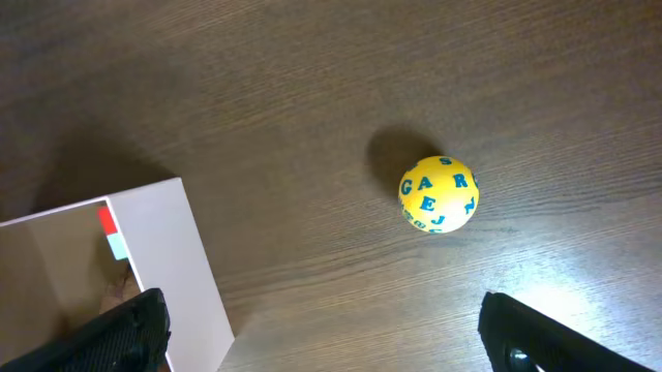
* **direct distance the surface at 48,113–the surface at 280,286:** 298 mm
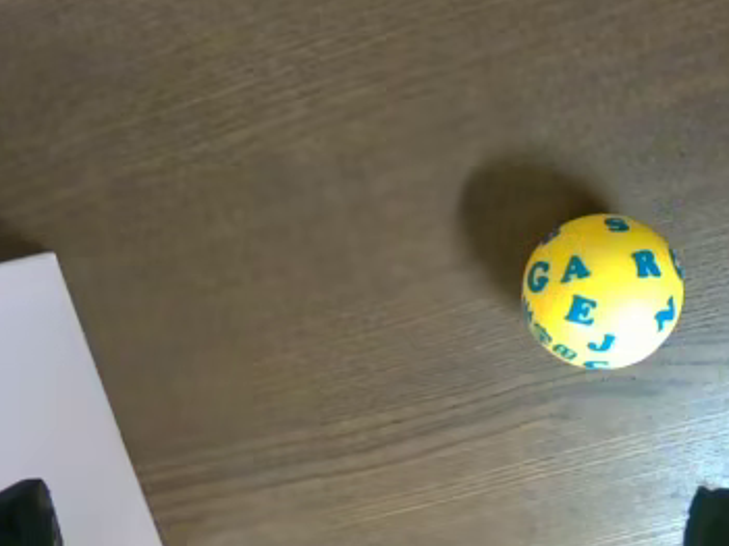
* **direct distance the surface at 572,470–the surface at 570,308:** 114 mm
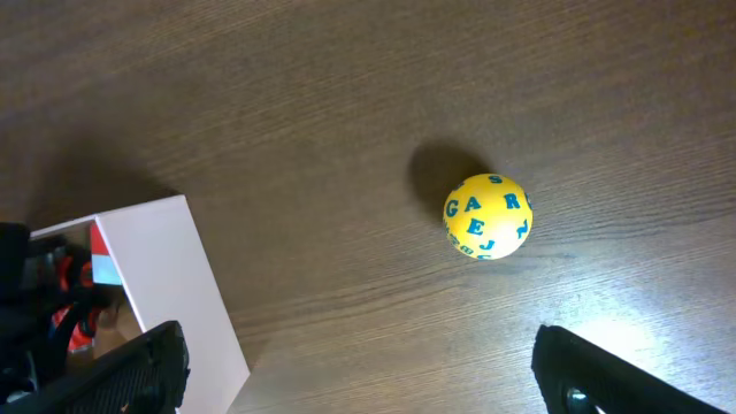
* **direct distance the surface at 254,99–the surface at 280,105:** 23 mm
